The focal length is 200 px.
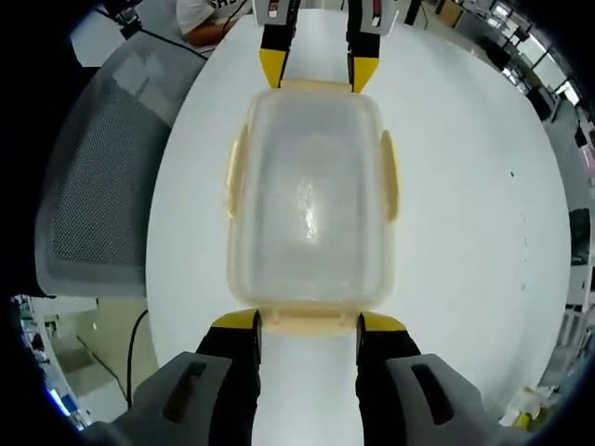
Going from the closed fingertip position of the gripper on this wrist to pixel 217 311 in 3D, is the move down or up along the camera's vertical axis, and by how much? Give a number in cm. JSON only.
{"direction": "down", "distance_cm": 3.6}

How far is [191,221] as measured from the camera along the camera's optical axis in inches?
7.80

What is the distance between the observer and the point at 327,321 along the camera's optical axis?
4.32 inches

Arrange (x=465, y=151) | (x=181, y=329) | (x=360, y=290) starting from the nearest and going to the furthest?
(x=360, y=290) → (x=181, y=329) → (x=465, y=151)

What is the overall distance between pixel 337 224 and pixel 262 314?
0.322 ft

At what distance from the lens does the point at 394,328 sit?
79 mm

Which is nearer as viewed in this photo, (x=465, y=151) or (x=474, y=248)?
(x=474, y=248)

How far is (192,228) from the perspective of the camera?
0.646 feet

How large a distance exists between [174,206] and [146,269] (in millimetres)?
95

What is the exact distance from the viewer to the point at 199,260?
191mm

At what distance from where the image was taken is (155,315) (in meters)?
0.182

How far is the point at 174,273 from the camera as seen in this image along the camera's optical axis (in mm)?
190

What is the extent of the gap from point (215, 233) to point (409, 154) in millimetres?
241

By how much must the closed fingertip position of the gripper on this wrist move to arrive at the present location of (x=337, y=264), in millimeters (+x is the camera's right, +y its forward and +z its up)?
(15, 33, 24)

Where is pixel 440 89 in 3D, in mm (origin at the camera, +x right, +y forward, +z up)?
(240, 224, 243)

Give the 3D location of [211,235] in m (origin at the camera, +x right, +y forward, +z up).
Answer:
(-0.101, 0.195, -0.010)

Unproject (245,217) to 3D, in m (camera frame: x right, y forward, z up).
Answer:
(-0.053, 0.171, 0.008)

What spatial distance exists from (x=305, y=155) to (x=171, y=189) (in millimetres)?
172

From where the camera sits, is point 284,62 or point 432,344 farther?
point 432,344

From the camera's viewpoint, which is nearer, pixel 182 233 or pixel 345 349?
pixel 345 349

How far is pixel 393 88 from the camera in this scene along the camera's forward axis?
0.724 feet

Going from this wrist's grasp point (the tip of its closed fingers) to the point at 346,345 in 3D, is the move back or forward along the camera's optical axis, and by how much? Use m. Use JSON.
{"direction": "forward", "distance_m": 0.046}

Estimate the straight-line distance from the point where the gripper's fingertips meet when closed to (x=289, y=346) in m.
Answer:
0.087

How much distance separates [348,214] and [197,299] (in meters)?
0.183

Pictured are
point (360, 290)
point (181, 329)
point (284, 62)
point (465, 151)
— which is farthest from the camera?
point (465, 151)

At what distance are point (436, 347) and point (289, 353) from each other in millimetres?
178

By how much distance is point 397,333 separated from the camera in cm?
7.4
